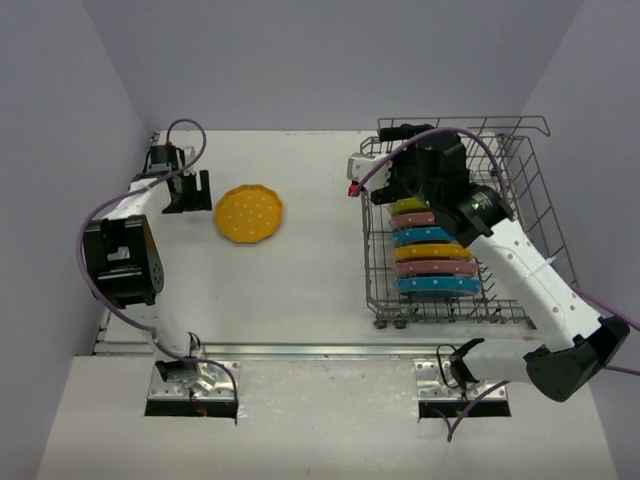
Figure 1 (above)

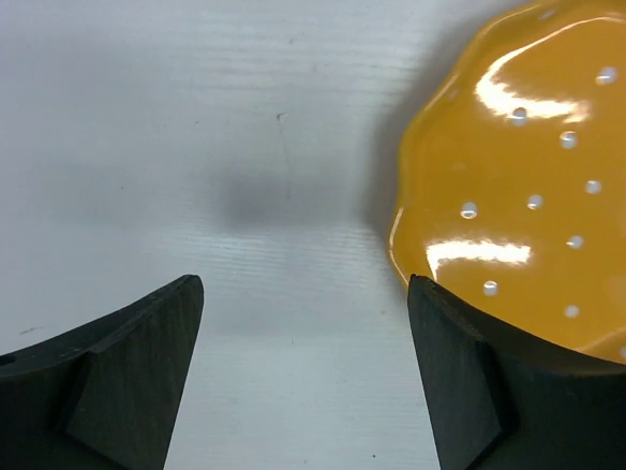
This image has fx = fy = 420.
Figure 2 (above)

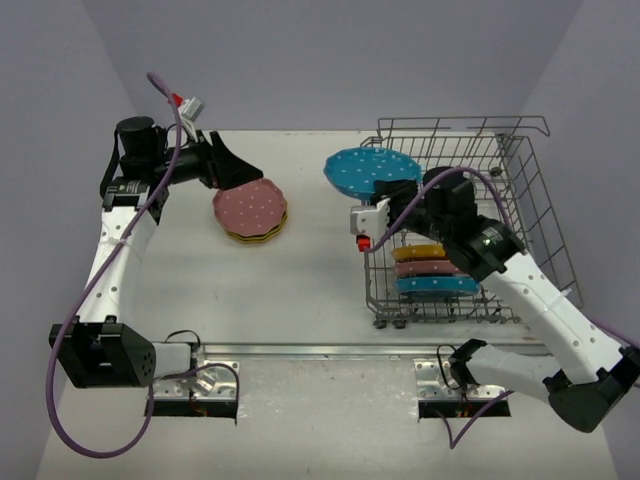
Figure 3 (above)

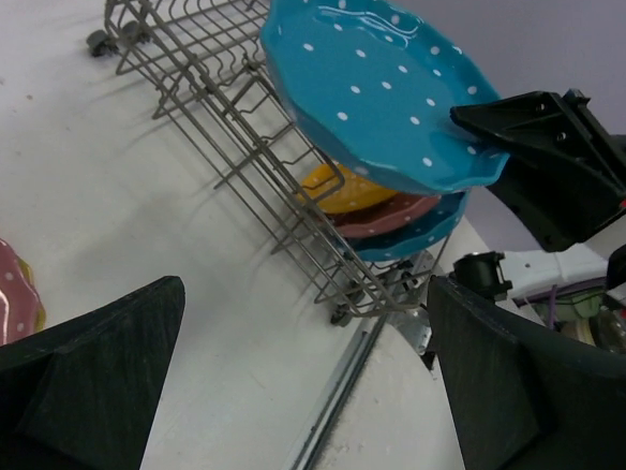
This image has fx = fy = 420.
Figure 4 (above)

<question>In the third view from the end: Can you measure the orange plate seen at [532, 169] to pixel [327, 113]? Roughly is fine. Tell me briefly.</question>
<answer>About 100mm apart.</answer>
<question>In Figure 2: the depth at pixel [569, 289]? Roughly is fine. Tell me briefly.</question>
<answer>214mm or so.</answer>
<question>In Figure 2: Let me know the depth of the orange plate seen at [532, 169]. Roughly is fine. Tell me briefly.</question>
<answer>Close to 194mm.</answer>
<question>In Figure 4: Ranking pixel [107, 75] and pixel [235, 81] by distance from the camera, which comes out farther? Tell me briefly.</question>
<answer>Farther: pixel [235, 81]</answer>
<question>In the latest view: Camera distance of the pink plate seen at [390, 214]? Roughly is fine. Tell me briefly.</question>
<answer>That's 505mm.</answer>
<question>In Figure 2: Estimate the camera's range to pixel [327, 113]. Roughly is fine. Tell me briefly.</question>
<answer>Close to 194mm.</answer>
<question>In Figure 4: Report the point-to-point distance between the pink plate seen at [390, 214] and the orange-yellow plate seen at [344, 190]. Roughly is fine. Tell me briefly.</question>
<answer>The distance is about 65mm.</answer>
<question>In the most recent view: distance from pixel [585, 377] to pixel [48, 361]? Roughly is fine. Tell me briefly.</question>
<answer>My estimate is 90mm.</answer>
